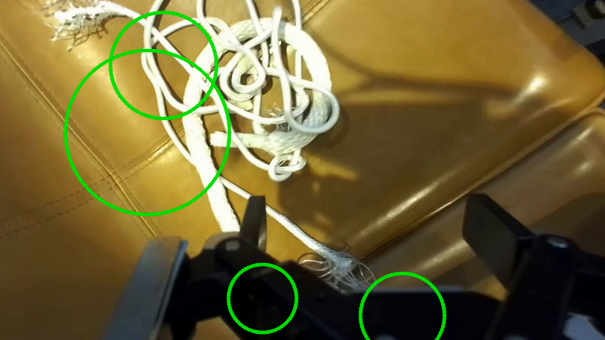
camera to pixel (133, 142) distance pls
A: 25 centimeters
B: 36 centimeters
B
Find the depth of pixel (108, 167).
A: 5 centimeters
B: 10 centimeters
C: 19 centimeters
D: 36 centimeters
D
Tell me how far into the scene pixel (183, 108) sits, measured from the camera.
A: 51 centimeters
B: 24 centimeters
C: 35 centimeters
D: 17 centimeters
C
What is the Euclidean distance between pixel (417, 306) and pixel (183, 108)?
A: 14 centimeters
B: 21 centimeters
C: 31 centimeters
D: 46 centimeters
C
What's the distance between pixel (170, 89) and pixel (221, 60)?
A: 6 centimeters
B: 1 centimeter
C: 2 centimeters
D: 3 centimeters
A
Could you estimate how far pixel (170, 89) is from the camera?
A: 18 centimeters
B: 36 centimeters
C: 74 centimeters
B
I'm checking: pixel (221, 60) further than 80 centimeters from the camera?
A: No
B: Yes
A
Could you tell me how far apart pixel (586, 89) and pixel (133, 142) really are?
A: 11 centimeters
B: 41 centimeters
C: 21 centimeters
B
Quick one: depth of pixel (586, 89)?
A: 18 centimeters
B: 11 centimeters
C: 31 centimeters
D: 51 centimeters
C
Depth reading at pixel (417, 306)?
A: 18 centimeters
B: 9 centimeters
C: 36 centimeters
B
